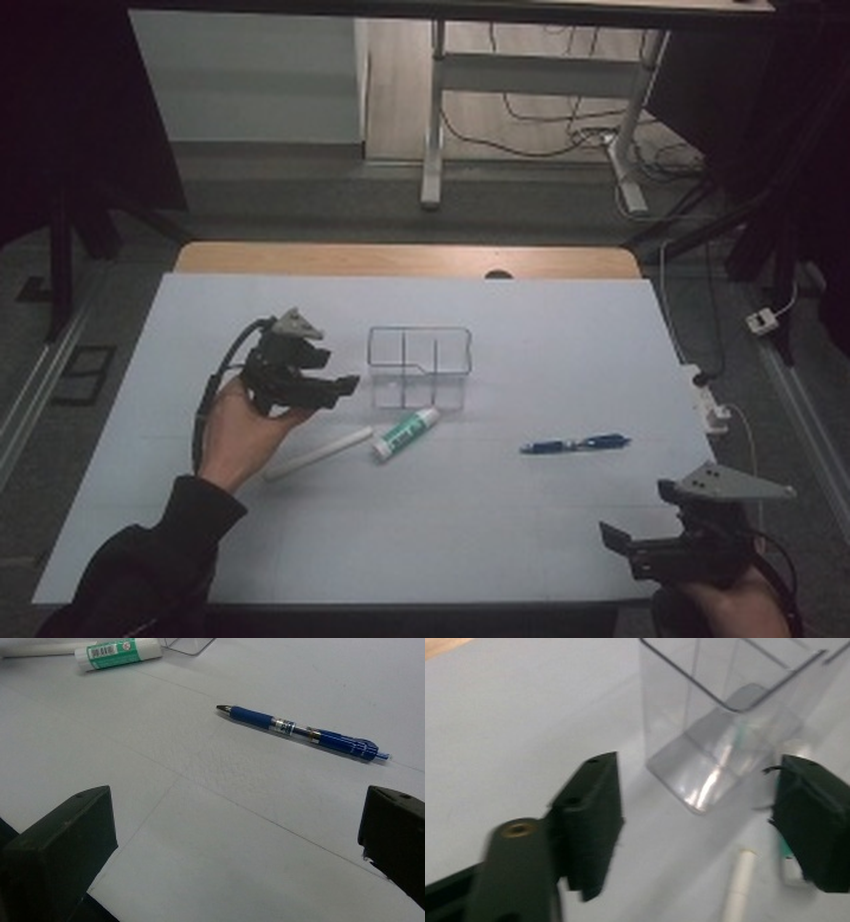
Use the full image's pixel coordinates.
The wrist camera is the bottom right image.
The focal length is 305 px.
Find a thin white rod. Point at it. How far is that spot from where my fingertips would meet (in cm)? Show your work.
Where the fingertips would meet: at (691, 792), depth ~ 10.8 cm
Thin white rod: at (734, 907), depth ~ 17.0 cm
Ahead = object depth - fingertip depth = 17.0 - 10.8 = 6.2 cm
Right of the fingertips ~ 2.7 cm
Down from the fingertips ~ 6.1 cm
Total distance = sqrt(ahead**2 + right**2 + down**2) = sqrt(6.2**2 + 2.7**2 + 6.1**2) = 9.1 cm
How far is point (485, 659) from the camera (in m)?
0.25
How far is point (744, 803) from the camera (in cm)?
21.0
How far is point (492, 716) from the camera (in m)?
0.23
